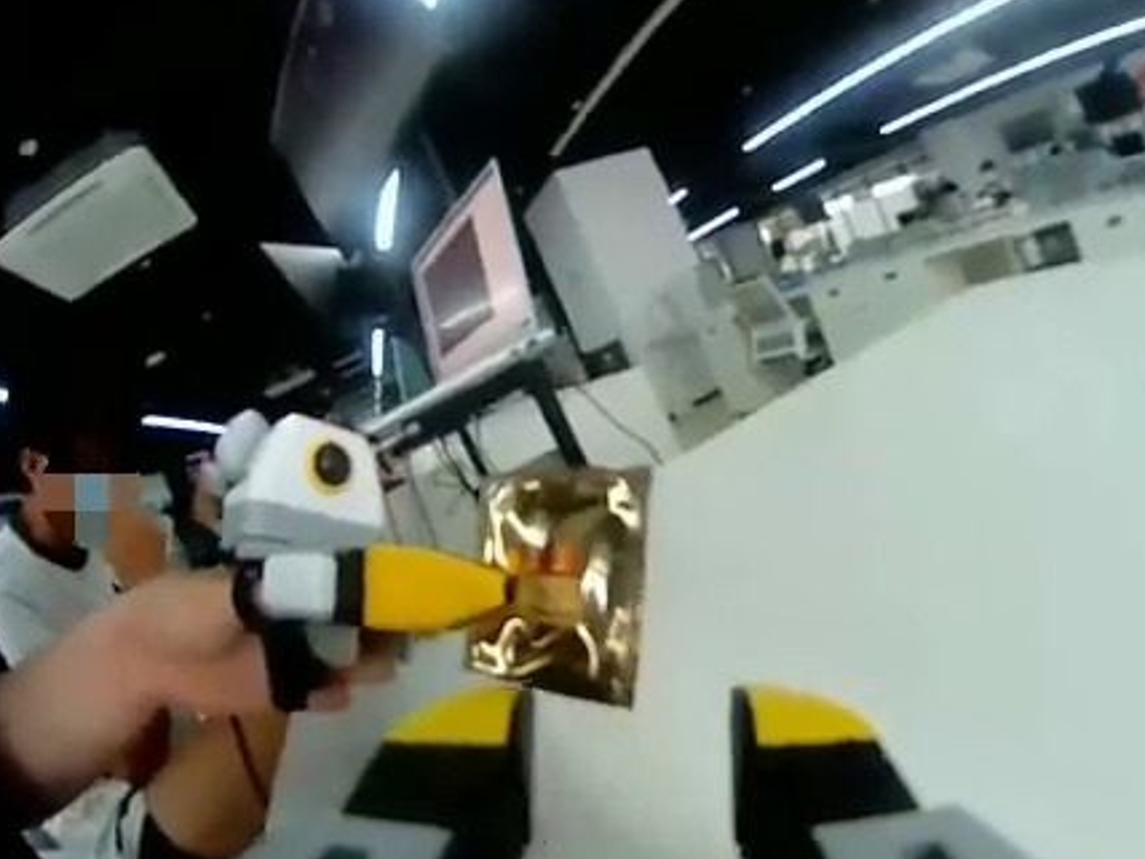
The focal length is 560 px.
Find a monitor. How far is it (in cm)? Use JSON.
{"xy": [472, 279], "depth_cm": 74.9}
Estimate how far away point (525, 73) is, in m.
3.058
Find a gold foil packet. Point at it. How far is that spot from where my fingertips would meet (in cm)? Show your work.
Where the fingertips would meet: at (672, 675), depth ~ 12.8 cm
Gold foil packet: at (565, 533), depth ~ 15.4 cm
Ahead = object depth - fingertip depth = 15.4 - 12.8 = 2.6 cm
Right of the fingertips ~ -2.8 cm
Down from the fingertips ~ -3.1 cm
Straight-line distance = sqrt(ahead**2 + right**2 + down**2) = sqrt(2.6**2 + (-2.8)**2 + (-3.1)**2) = 4.9 cm
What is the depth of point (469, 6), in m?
2.199
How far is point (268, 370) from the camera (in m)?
5.207
